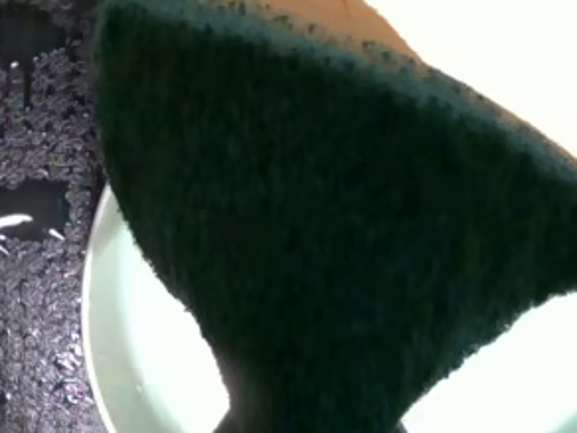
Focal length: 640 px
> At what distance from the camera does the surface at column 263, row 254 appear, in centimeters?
It's roughly 6.7 cm from the lens.
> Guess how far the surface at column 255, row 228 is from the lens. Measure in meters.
Approximately 0.067 m.
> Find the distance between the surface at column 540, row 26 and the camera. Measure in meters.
Its depth is about 0.160 m.
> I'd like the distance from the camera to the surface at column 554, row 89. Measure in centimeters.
Its depth is about 17.0 cm.
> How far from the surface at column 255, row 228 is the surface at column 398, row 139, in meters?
Just about 0.017 m.
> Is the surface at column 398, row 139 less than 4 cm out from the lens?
no
